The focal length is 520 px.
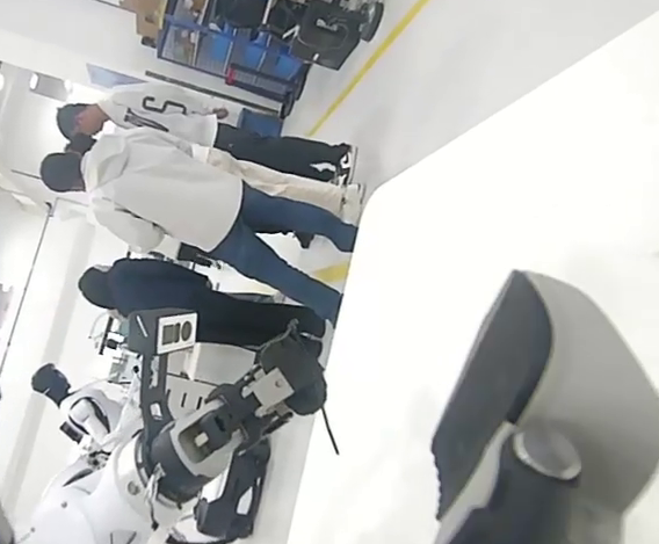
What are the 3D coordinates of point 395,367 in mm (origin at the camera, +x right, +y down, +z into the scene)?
(65, 106, 606)

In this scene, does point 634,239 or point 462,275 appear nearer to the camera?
point 634,239

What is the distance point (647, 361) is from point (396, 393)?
27.9cm

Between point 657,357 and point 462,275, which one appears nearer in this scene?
point 657,357

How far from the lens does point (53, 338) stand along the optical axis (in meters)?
5.891

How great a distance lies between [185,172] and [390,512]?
204.5cm

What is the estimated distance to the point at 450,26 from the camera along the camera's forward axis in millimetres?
2467

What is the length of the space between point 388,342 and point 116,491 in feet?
1.161

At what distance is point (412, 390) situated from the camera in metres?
0.560

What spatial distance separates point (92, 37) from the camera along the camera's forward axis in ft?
14.470

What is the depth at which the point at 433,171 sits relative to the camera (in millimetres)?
670

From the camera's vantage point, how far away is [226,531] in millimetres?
3096

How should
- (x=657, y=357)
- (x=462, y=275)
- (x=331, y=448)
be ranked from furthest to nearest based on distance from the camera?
(x=331, y=448) → (x=462, y=275) → (x=657, y=357)

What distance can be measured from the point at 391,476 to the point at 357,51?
148.27 inches

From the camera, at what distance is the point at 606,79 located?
448 mm

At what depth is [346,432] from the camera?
0.665 m

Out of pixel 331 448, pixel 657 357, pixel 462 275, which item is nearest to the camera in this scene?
pixel 657 357

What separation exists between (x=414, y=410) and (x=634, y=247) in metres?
0.252

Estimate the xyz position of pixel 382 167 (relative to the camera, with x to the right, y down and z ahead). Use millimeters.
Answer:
(235, -542, 2795)

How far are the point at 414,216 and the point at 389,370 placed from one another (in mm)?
195

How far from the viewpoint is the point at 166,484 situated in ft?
1.231

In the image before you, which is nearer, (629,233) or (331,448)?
(629,233)

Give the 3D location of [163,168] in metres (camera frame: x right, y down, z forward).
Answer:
(-0.775, -0.472, 2.261)
